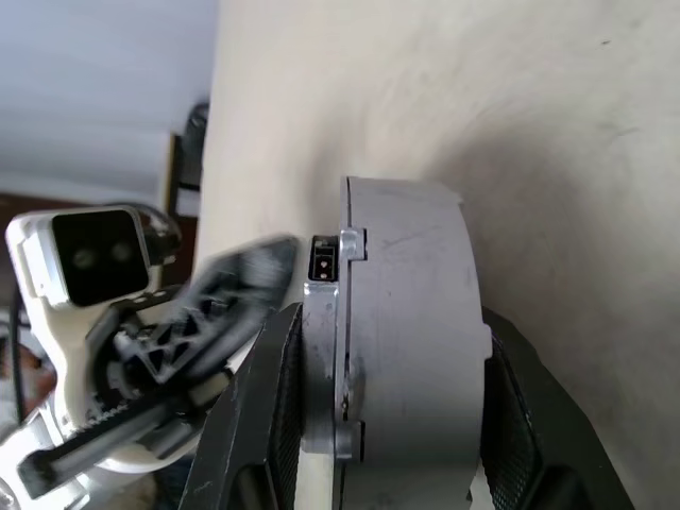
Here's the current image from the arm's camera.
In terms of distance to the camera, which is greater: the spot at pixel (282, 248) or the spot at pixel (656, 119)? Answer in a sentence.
Comparing the spot at pixel (656, 119) and the spot at pixel (282, 248), the more distant object is the spot at pixel (282, 248).
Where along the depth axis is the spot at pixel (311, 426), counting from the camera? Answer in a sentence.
The range from the camera to the spot at pixel (311, 426) is 3.0 inches.
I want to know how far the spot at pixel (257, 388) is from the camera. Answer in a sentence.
In this image, the depth of the spot at pixel (257, 388) is roughly 2.6 inches.
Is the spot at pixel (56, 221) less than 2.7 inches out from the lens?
No.
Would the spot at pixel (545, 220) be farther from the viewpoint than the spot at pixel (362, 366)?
Yes.
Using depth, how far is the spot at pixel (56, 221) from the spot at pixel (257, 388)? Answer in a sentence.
The direct distance between the spot at pixel (56, 221) and the spot at pixel (257, 388) works out to 5.6 inches.
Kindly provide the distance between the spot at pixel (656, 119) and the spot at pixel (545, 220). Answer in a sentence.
distance from the spot at pixel (656, 119) to the spot at pixel (545, 220) is roughly 1.1 inches
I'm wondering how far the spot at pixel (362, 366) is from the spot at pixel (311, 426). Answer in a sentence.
The real-world distance between the spot at pixel (311, 426) and the spot at pixel (362, 366) is approximately 0.7 inches.
